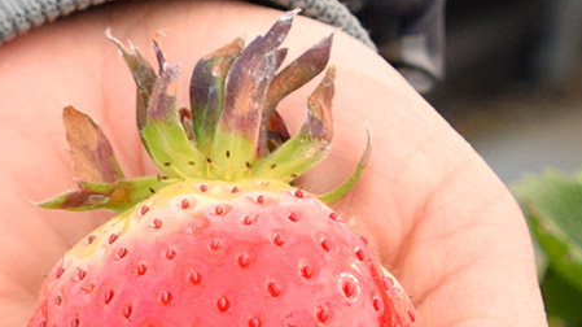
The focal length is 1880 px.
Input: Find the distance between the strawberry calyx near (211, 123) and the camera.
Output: 22.6 centimetres
